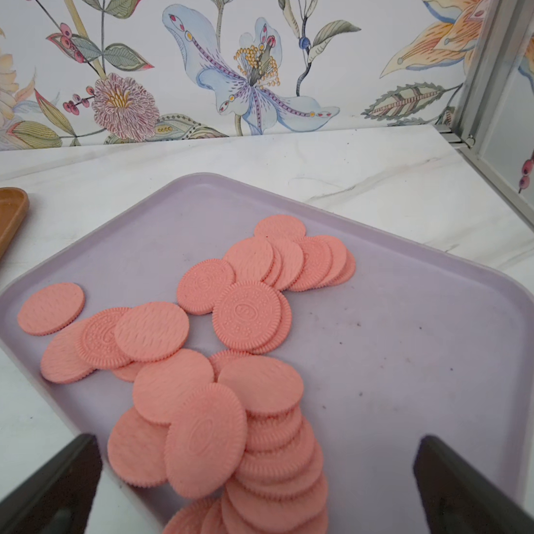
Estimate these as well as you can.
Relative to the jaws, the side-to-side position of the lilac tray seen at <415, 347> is 9.2 cm to the right.
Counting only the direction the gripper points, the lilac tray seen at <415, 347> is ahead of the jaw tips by 9.2 cm.
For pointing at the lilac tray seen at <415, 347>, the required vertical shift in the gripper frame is down.
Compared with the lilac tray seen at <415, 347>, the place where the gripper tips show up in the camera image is lower.
